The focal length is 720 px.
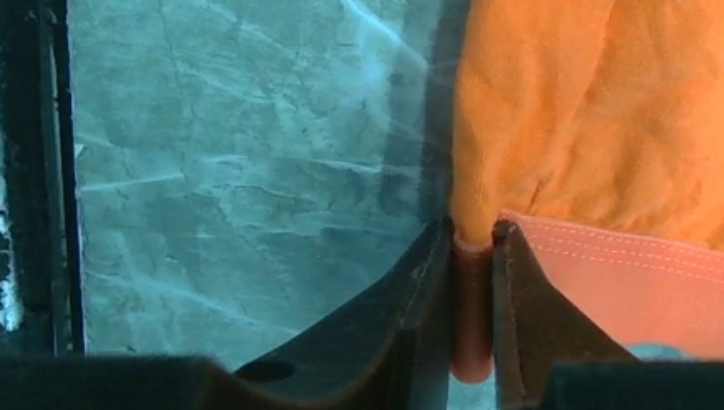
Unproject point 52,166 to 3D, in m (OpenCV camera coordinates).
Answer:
(-0.054, -0.007, 0.140)

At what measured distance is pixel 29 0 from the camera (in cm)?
12.5

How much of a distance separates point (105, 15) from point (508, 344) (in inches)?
3.46

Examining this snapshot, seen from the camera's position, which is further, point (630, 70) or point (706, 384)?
point (630, 70)

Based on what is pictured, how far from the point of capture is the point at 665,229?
15.0 centimetres

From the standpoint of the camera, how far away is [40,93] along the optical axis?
13.3 centimetres

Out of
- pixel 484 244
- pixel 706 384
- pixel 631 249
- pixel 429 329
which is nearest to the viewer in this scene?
pixel 706 384

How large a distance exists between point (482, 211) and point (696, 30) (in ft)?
0.18

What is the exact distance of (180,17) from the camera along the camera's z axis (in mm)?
128

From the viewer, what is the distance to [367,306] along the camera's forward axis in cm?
9.8

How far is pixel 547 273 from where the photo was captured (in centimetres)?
15.7

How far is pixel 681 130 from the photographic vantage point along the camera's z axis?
0.14 m

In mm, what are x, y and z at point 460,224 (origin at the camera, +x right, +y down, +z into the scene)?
(20, 4, 143)

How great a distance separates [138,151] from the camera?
0.14 metres

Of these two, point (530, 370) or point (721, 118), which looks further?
point (721, 118)

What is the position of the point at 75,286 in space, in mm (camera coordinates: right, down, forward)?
(-54, 15, 153)

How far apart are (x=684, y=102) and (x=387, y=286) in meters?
0.07

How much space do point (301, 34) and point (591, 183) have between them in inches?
2.59

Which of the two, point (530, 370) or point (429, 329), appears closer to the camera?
point (530, 370)

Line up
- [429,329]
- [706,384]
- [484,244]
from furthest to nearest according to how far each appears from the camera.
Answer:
[484,244] > [429,329] > [706,384]

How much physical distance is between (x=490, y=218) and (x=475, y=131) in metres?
0.02

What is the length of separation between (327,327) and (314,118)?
5.7 cm

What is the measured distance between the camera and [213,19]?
128 mm
